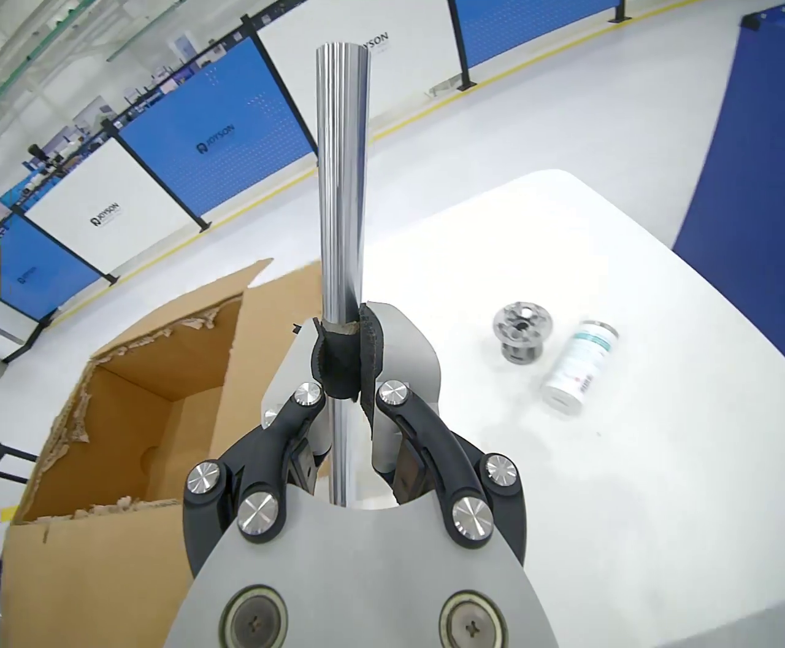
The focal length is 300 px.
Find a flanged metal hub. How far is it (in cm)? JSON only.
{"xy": [523, 332], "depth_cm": 29.8}
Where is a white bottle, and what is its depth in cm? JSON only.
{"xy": [579, 367], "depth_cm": 27.1}
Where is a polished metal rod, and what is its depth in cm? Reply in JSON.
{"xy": [343, 184], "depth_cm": 10.4}
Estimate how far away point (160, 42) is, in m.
3.113
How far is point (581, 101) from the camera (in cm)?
180.5
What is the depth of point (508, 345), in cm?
29.8
